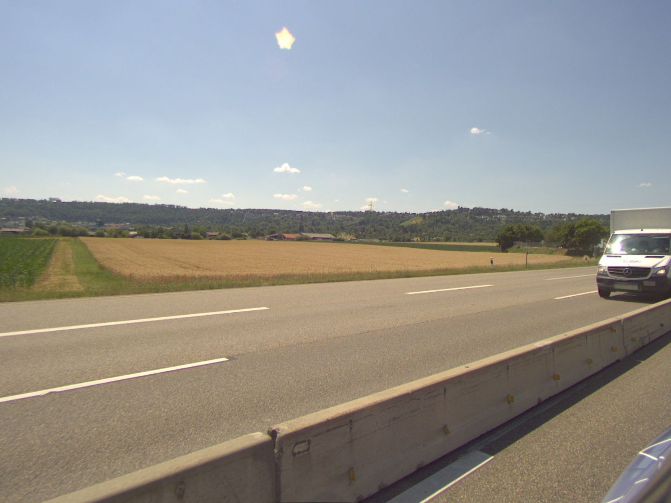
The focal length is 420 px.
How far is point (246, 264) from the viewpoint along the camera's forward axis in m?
45.9

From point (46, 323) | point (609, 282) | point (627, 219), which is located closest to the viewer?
point (46, 323)

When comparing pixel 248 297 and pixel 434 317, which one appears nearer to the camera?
pixel 434 317

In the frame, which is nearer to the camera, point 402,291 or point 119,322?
point 119,322

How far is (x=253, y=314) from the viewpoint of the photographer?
9401 mm

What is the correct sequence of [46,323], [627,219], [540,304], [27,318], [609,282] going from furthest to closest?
[627,219], [609,282], [540,304], [27,318], [46,323]

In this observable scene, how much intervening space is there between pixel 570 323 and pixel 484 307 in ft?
7.90

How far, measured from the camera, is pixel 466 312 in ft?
32.9

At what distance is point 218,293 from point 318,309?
4757 mm

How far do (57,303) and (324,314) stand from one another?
280 inches

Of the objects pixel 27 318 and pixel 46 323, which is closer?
pixel 46 323

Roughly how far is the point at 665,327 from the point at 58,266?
148 ft

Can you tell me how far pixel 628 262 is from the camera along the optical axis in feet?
44.1

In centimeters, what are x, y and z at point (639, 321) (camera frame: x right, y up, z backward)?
(469, -104, -666)

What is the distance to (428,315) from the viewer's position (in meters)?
9.49

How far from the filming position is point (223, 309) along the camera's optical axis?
33.3ft

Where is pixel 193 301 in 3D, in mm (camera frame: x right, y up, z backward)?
(-3951, -1340, -11425)

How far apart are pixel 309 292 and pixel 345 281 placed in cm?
497

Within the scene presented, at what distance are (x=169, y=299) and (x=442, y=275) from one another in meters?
16.3

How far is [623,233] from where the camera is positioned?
14.8 m

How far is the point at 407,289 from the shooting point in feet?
50.4

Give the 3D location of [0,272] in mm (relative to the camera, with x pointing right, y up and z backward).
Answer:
(-19635, -1168, -23619)

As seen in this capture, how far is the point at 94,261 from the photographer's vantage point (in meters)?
44.0
